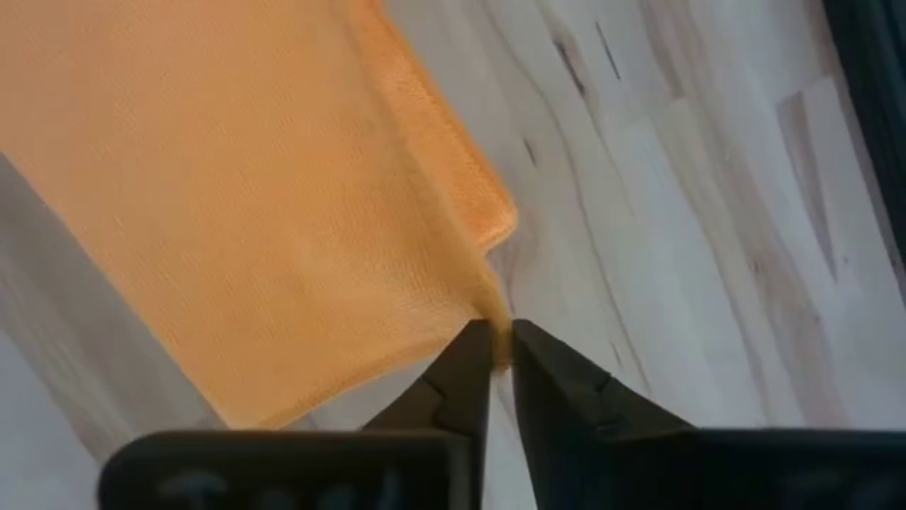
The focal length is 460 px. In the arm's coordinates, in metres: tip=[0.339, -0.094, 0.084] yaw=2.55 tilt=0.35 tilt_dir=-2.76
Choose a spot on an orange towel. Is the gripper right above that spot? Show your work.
Orange towel: at (241, 148)
Spot straight below the gripper: (434, 283)
Error right in the image: about -0.073 m
Error up in the image: about 0.053 m
Image right, in the arm's axes = (cos(yaw), sin(yaw)) = (cos(2.55), sin(2.55)) = (-0.830, 0.558)
Image up, in the arm's axes = (-sin(yaw), cos(yaw)) = (-0.558, -0.830)
Move = error right * image right + error up * image up = -0.073 * (-0.830, 0.558) + 0.053 * (-0.558, -0.830) = (0.031, -0.085) m
Goal = tip + move = (0.339, -0.094) + (0.031, -0.085) = (0.370, -0.179) m
Distance to move = sqrt(0.031^2 + (-0.085)^2) = 0.090 m
Lined up (within 0.02 m)? 0.090 >= 0.02, so no
